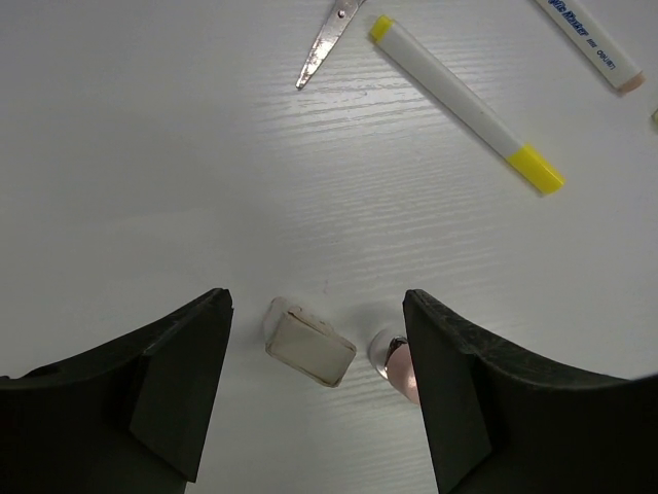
The depth of pixel (563, 35) is 20 cm.
From the viewpoint of this photo, pixel (239, 226) is 18 cm away.
The z-distance from the camera to pixel (331, 34) is 18 cm.
The camera sees pixel (212, 118) at a depth of 18 cm.
Relative to the camera, pixel (154, 222) sits at a depth of 18 cm.
Measured point to point, pixel (156, 268) and pixel (72, 139) are 6 cm apart.
